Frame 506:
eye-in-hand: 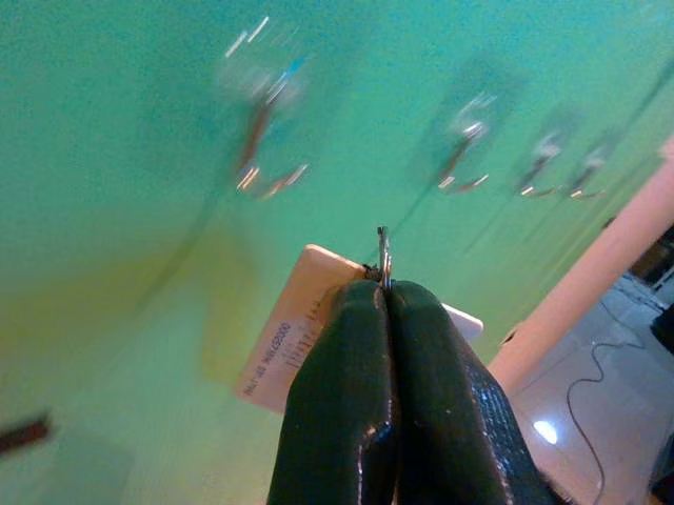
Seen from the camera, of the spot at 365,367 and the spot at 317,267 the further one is the spot at 317,267.
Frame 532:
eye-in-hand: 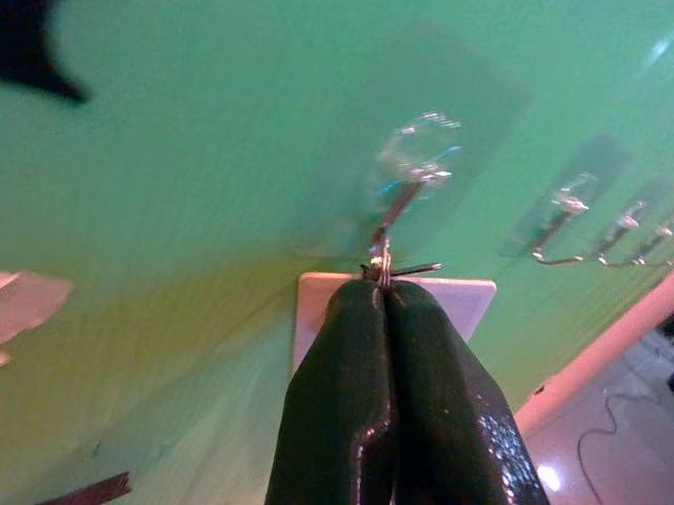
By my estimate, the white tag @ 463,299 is 0.14 metres from the camera.
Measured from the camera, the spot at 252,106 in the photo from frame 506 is 0.11 metres away.
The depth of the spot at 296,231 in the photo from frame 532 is 0.09 metres.
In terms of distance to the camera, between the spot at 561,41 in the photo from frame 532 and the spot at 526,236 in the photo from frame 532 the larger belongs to the spot at 526,236 in the photo from frame 532.
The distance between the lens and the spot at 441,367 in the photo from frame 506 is 0.07 metres.
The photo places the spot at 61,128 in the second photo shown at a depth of 0.06 metres.
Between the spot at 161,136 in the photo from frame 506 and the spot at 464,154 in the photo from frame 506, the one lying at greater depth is the spot at 464,154 in the photo from frame 506.
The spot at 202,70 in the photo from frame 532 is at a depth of 0.06 metres.
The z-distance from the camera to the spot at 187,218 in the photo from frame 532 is 0.08 metres.
